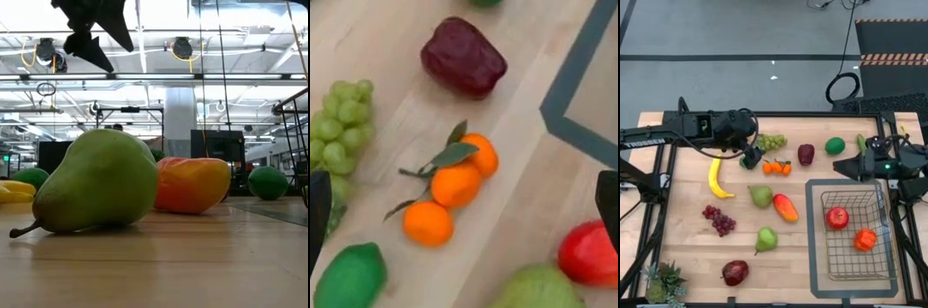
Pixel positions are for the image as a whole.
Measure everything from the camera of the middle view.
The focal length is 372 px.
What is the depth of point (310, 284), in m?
0.313
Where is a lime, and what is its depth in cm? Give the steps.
Position in the image: (349, 284)
Edge pixels: (326, 269), (372, 303)
Apparent size = sqrt((372 - 326)^2 + (303 - 269)^2) = 57 px
True size: about 4.3 cm
Depth = focal length * true size / apparent size = 372 * 4.3 / 57 = 28.1 cm
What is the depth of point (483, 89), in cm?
35.4
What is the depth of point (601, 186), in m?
0.105
